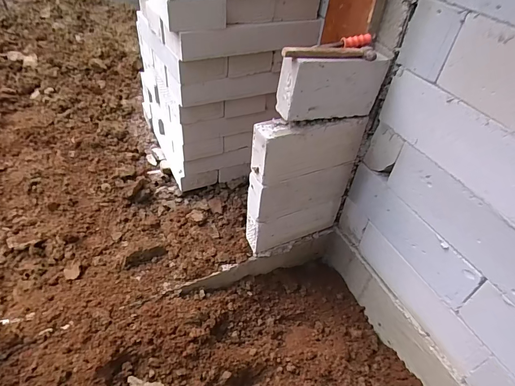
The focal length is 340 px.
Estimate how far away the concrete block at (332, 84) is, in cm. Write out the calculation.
Edge pixels: (278, 82), (382, 82)
Physical span ≈ 32.5 cm
Apparent span = 382 - 278 = 104 px
Depth = focal length × physical span / apparent span = 340 × 32.5 / 104 = 106.2 cm
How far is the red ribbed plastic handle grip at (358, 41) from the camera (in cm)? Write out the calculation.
Edge pixels: (340, 42), (371, 37)
Physical span ≈ 9.1 cm
Apparent span = √((371 - 340)² + (42 - 37)²) = 31 px
Depth = focal length × physical span / apparent span = 340 × 9.1 / 31 = 99.8 cm
